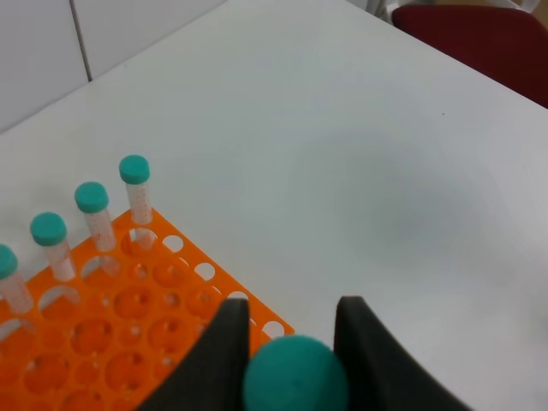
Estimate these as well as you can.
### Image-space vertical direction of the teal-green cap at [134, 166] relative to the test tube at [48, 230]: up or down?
up

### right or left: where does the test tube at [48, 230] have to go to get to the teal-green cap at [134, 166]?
right

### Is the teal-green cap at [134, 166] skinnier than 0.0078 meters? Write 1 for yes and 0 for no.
0

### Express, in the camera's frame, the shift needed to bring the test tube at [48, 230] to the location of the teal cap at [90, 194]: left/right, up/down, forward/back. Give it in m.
right: 0.02 meters, up: 0.02 meters, forward: 0.02 meters

